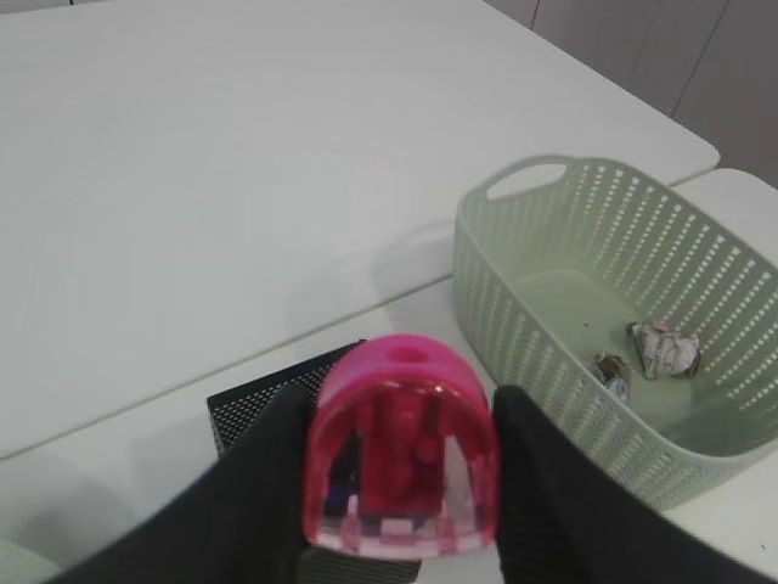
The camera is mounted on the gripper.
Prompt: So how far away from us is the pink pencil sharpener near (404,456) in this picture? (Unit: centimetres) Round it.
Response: About 10cm from the camera.

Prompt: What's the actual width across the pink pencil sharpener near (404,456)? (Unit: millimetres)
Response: About 33mm.

